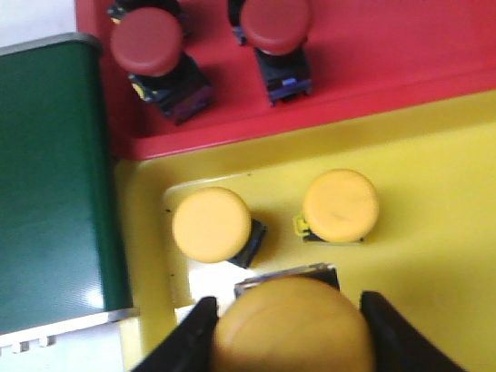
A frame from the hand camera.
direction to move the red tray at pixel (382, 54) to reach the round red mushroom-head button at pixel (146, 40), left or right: left
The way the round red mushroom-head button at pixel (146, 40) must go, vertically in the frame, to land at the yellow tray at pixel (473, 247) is down.
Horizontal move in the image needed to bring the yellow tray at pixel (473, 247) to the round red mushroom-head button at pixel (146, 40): left.
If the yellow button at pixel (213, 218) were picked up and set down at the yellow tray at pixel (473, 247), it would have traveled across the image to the right.
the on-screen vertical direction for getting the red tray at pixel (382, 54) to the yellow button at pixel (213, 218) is down
